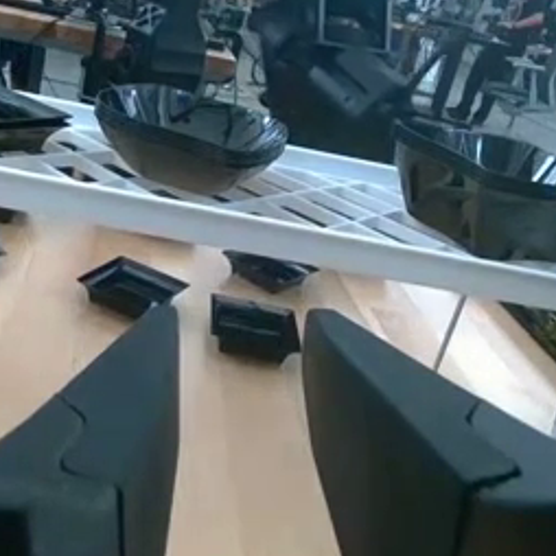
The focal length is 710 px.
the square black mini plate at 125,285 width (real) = 5.6cm.
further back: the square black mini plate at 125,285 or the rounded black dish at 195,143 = The square black mini plate.
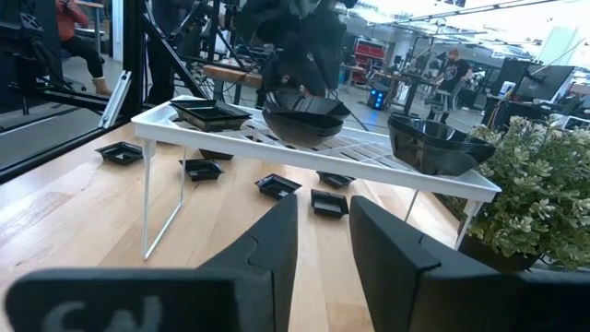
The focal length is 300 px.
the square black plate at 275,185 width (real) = 5.8cm.
